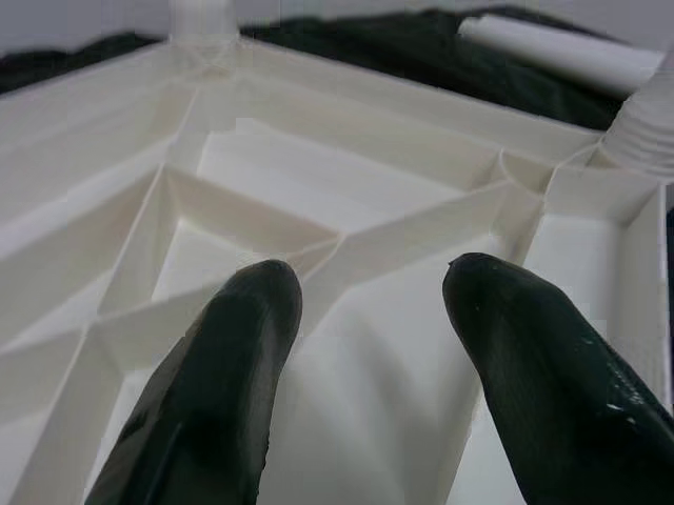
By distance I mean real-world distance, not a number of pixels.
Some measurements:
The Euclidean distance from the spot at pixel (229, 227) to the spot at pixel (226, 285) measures 129 mm.
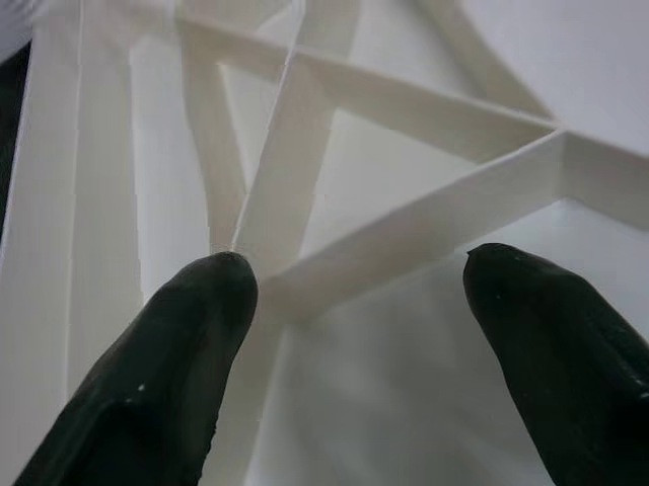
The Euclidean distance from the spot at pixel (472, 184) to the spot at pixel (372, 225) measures 28 mm.
